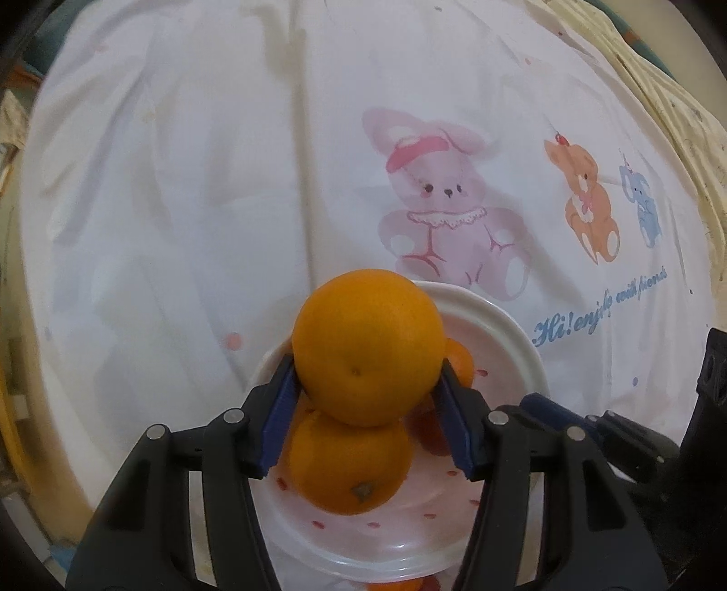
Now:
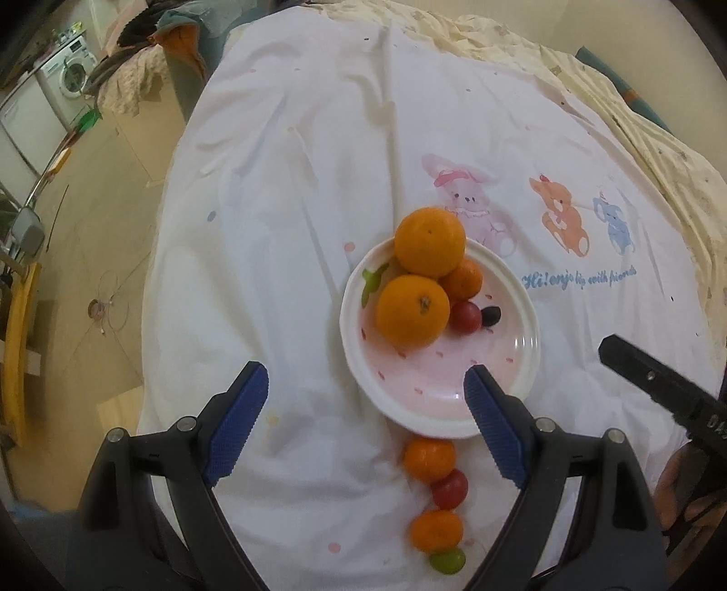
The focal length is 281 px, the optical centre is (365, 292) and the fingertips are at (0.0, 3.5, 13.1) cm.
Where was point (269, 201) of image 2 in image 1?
[109, 274]
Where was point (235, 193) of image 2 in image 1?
[68, 281]
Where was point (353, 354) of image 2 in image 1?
[270, 524]
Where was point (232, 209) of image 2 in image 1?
[64, 316]
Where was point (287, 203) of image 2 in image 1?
[129, 271]
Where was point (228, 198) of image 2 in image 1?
[57, 297]
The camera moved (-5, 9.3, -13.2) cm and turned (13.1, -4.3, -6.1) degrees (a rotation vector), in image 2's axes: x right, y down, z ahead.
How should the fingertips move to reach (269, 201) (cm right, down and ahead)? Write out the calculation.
Same point in image 1: (109, 274)
Lens distortion: too large to triangulate
Depth by eye ≈ 25.7 cm
Right of the camera ≈ -9.5 cm
Down from the camera ≈ -9.0 cm
Offset = (right, down, depth) - fingertips = (-9.5, -9.0, 25.7) - (0.0, 3.5, 13.1) = (-9.5, -12.5, 12.6) cm
Is that point where the fingertips would close? no
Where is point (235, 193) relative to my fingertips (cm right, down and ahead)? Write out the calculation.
Same point in image 1: (68, 281)
Lens distortion: too large to triangulate
Depth by eye ≈ 24.0 cm
Right of the camera ≈ -12.6 cm
Down from the camera ≈ -9.5 cm
Offset = (right, down, depth) - fingertips = (-12.6, -9.5, 24.0) - (0.0, 3.5, 13.1) = (-12.6, -13.0, 10.9) cm
Is that point where the fingertips would close? no
